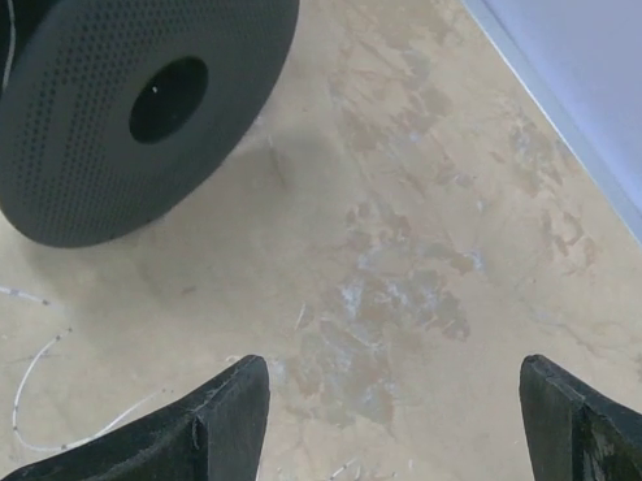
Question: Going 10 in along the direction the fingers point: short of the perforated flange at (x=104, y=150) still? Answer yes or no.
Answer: No.

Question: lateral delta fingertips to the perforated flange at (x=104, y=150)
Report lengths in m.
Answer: 0.15 m left, more or less.

